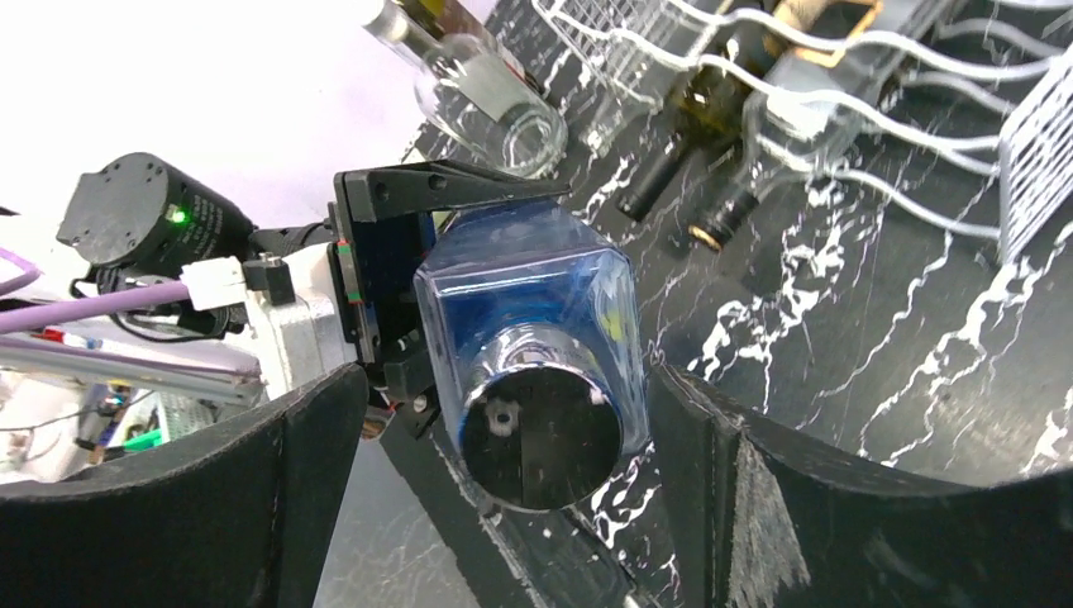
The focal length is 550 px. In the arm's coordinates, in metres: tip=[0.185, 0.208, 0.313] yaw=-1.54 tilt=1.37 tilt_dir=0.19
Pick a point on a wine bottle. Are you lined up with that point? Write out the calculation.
Wine bottle: at (709, 98)
Going straight down, the gripper lands at: (799, 485)
Gap right in the picture ≈ 0.011 m (measured in the arm's xy plane; from this camera angle, the point appears left of the landing spot)
Gap up in the picture ≈ 0.281 m
Picture right, in the arm's axes = (cos(yaw), sin(yaw)) = (cos(-1.54), sin(-1.54)) = (0.031, -1.000)
Picture up, in the arm's axes = (-sin(yaw), cos(yaw)) = (1.000, 0.031)
Move = gap right × picture right + gap up × picture up = 0.011 × (0.031, -1.000) + 0.281 × (1.000, 0.031) = (0.281, -0.002) m
New position = tip + move = (0.185, 0.208) + (0.281, -0.002) = (0.466, 0.206) m
Distance to move = √(0.281² + (-0.002)²) = 0.281 m
Lined up (within 0.02 m)? 0.281 ≥ 0.02, so no
